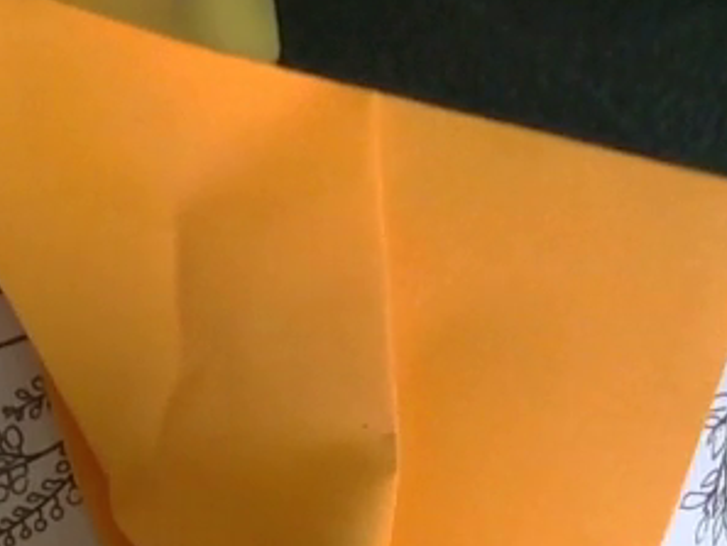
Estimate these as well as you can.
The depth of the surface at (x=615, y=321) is 112 millimeters.
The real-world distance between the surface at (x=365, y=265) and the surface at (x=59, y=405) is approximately 33 millimeters.
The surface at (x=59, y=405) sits 88 millimeters from the camera.
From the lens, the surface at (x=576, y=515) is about 111 millimeters away.
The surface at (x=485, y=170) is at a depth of 103 millimeters.
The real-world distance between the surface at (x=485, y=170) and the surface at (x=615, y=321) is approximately 24 millimeters.
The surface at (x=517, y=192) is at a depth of 105 millimeters.
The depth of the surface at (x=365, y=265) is 97 millimeters.
